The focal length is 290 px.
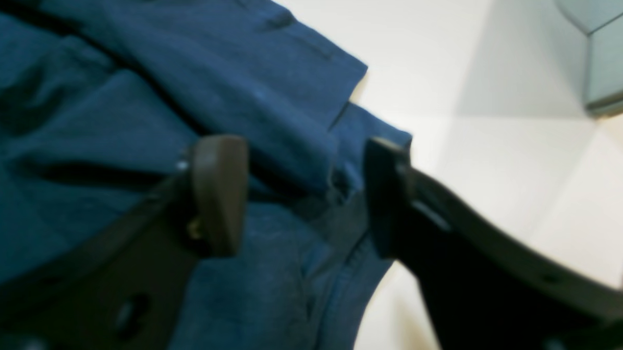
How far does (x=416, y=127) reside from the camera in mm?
230

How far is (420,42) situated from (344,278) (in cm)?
20.4

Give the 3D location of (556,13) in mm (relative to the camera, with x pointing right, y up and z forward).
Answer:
(258, 170, 306)

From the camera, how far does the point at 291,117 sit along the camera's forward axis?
15.2 centimetres

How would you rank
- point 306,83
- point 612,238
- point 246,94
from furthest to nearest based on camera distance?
point 612,238 > point 306,83 > point 246,94

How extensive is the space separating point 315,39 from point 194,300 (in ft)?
0.641

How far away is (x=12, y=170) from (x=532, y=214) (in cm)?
36.5

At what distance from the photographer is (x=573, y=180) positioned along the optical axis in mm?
263

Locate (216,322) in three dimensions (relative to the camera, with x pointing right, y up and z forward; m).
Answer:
(-0.056, -0.087, 0.166)

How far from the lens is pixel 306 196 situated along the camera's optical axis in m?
0.193

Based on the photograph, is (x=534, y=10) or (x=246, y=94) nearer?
(x=246, y=94)

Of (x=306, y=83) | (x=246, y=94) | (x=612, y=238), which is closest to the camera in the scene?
(x=246, y=94)

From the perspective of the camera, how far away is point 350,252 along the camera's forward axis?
0.638 feet

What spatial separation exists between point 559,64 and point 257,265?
1.136 feet

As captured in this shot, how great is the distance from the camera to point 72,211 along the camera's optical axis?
157 millimetres

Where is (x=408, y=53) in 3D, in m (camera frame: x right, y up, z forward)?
(0.081, 0.101, 0.242)

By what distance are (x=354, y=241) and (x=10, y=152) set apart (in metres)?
0.211

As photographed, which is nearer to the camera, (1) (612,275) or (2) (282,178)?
(2) (282,178)

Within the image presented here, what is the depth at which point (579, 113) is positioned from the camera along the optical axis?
0.931 feet

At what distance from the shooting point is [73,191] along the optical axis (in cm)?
15.9

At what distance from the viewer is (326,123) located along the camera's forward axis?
0.201 m

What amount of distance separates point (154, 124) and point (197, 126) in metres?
0.027

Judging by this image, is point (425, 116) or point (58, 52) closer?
point (58, 52)
